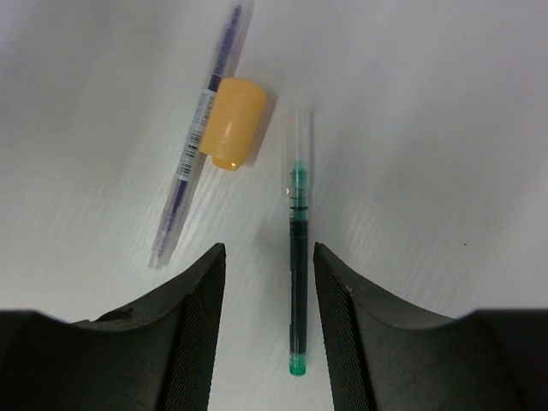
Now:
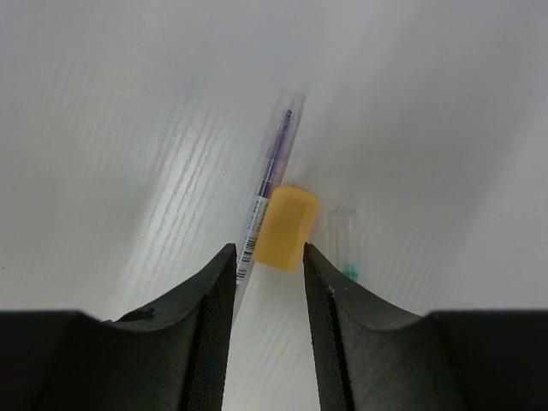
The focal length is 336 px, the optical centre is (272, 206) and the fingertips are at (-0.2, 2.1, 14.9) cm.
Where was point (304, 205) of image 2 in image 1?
[253, 99]
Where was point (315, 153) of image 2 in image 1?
[264, 48]
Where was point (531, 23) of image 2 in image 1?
out of view
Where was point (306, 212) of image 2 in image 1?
[255, 106]
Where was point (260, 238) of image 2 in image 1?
[207, 132]
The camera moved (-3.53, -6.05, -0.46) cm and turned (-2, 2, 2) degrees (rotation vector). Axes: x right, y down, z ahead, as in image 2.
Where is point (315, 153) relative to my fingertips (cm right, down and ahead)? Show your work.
Match in image 1: (264, 48)
Lens distortion: small
Corrected for the turn = (264, 48) rotated by (2, -2, -2) degrees = (246, 34)
Shift in y = 34 − 153 = -119 px
Pixels from centre = 34 − 206 = -172 px
Depth = (focal length × move down − pixels from centre × move ahead) ÷ shift = (336 × (-6.05) − (-172) × (-0.46)) ÷ (-119) = (-2032.8 − 79.12) ÷ (-119) = -2111.92 ÷ (-119) = 17.7 cm
Right of the camera = (x − centre x) × depth ÷ focal length = (315 − 272) × 17.7 ÷ 336 = 2.3 cm
Down from the camera = (y − centre y) × depth ÷ focal length = (153 − 206) × 17.7 ÷ 336 = -2.8 cm
Offset = (right, down, depth) − fingertips = (2.3, -2.8, 17.7) − (-0.2, 2.1, 14.9) = (2.5, -4.9, 2.8) cm
Between the fingers? no
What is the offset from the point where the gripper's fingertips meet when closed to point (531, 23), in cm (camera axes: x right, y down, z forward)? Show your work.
Match in image 1: out of view, so can't triangulate
Depth by eye ≈ 16.1 cm
Right of the camera ≈ 12.6 cm
Down from the camera ≈ -8.9 cm
Offset = (right, down, depth) − fingertips = (12.6, -8.9, 16.1) − (-0.2, 2.1, 14.9) = (12.8, -11.0, 1.2) cm
Between the fingers? no
